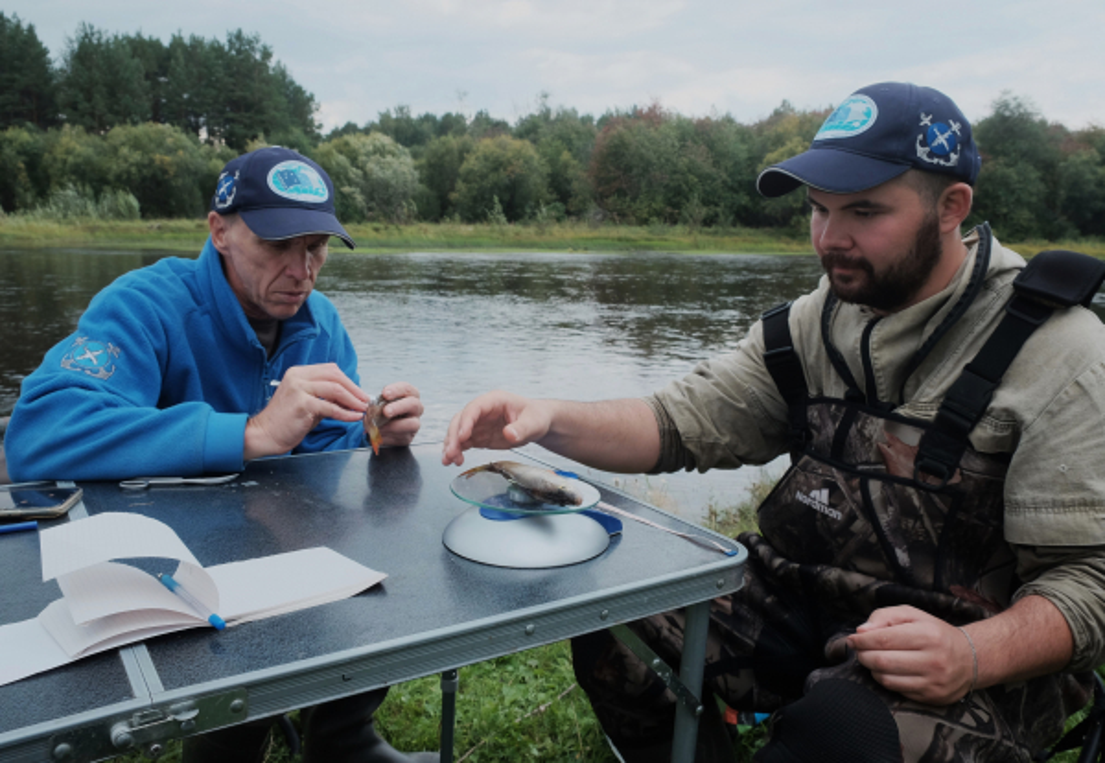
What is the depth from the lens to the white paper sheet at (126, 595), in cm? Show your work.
Edge pixels: (73, 618), (194, 611)
Physical size parallel to the image plane ≈ 18.5 cm
Apparent size = √((194 − 73)² + (618 − 611)²) = 121 px
Focal length ≈ 790 px
Distance from the camera = focal length × physical size ÷ apparent size = 790 × 18.5 ÷ 121 = 120.8 cm
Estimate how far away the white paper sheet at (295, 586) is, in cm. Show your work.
Edge pixels: (219, 610), (386, 575)
Physical size parallel to the image plane ≈ 30.9 cm
Apparent size = √((386 − 219)² + (610 − 575)²) = 171 px
Distance from the camera = focal length × physical size ÷ apparent size = 790 × 30.9 ÷ 171 = 142.8 cm
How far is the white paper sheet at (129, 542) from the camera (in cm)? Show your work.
Edge pixels: (42, 577), (197, 560)
Physical size parallel to the image plane ≈ 27.4 cm
Apparent size = √((197 − 42)² + (577 − 560)²) = 156 px
Distance from the camera = focal length × physical size ÷ apparent size = 790 × 27.4 ÷ 156 = 138.8 cm
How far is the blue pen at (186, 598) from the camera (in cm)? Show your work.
Edge pixels: (159, 574), (224, 628)
Physical size parallel to the image plane ≈ 13.6 cm
Apparent size = √((224 − 159)² + (628 − 574)²) = 85 px
Distance from the camera = focal length × physical size ÷ apparent size = 790 × 13.6 ÷ 85 = 126.4 cm
